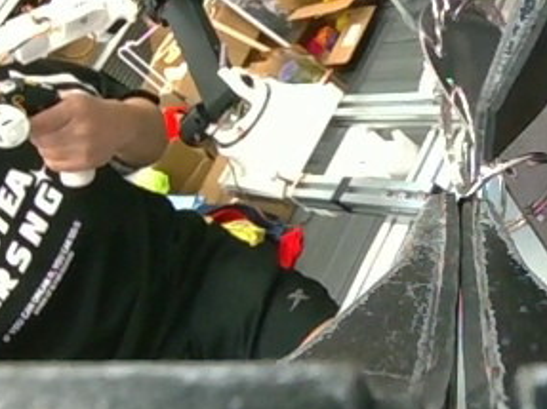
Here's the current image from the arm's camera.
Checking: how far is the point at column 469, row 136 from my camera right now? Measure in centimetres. approx. 15.5 centimetres
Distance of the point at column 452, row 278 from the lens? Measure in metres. approx. 0.102 metres
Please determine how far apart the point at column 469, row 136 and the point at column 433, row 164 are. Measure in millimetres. approx. 663 millimetres
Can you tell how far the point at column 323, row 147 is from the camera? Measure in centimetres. approx. 101.5 centimetres
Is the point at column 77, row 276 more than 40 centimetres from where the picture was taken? yep
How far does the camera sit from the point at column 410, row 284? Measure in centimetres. approx. 10.1 centimetres
